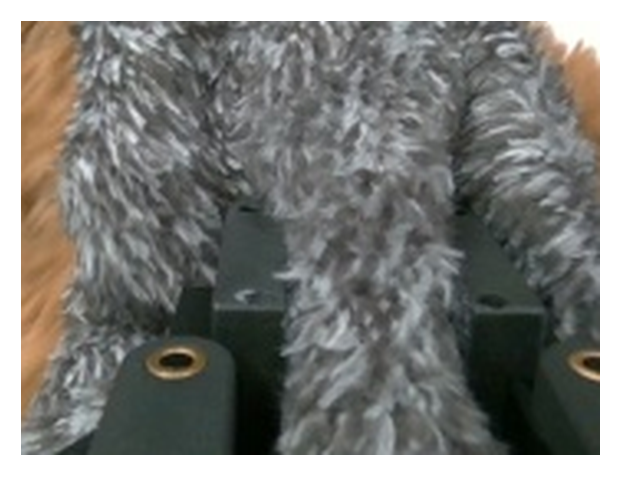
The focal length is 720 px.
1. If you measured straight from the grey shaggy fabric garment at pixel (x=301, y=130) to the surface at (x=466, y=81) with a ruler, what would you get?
The actual distance between the grey shaggy fabric garment at pixel (x=301, y=130) and the surface at (x=466, y=81) is close to 32 millimetres.
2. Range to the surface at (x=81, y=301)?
The distance from the camera to the surface at (x=81, y=301) is 97 millimetres.
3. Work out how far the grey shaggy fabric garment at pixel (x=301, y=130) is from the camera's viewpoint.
The grey shaggy fabric garment at pixel (x=301, y=130) lies at roughly 94 millimetres from the camera.
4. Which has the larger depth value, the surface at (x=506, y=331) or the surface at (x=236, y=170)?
Of the surface at (x=506, y=331) and the surface at (x=236, y=170), the one with the larger depth is the surface at (x=236, y=170).
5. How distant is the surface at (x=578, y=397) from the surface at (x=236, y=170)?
The straight-line distance between the surface at (x=236, y=170) and the surface at (x=578, y=397) is 54 millimetres.
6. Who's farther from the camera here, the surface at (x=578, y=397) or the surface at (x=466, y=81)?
Depth comparison of the surface at (x=578, y=397) and the surface at (x=466, y=81): the farther is the surface at (x=466, y=81).
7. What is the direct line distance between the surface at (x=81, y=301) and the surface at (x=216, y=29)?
The estimated distance from the surface at (x=216, y=29) to the surface at (x=81, y=301) is 50 millimetres.
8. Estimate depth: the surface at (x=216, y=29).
The surface at (x=216, y=29) lies at roughly 116 millimetres from the camera.
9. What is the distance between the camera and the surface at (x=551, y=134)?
The distance from the camera to the surface at (x=551, y=134) comes out to 104 millimetres.
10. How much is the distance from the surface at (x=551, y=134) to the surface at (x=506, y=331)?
Between the surface at (x=551, y=134) and the surface at (x=506, y=331), the distance is 38 millimetres.
